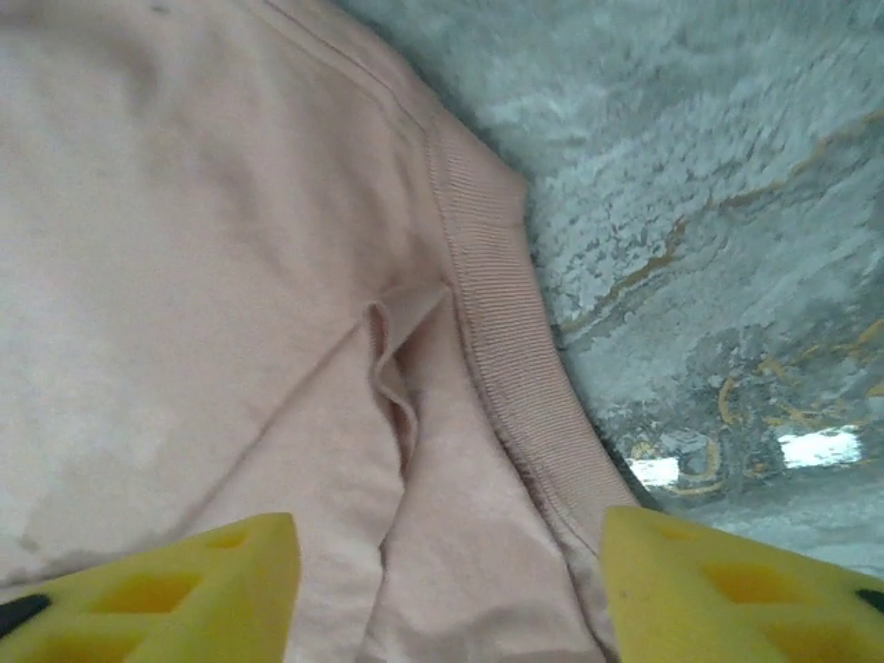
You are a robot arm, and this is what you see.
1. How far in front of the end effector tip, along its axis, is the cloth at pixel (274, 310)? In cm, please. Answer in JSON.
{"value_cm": 9.0}
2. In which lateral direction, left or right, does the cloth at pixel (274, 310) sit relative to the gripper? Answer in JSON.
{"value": "left"}
